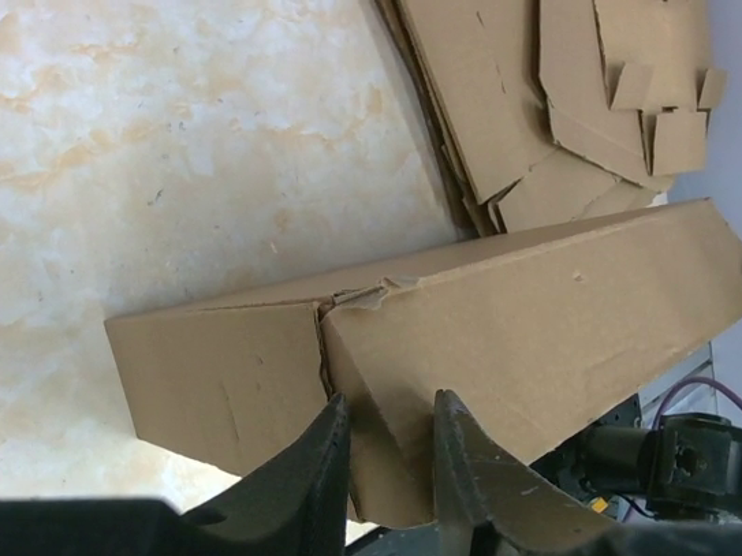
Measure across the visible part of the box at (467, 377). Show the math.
Physical size ~ 27.2 cm
Edge pixels: (157, 445), (737, 319)
Apparent size = sqrt((737 - 157)**2 + (445 - 319)**2) = 594 px
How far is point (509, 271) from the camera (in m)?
0.195
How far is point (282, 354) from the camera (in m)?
0.169
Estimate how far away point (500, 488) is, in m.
0.086
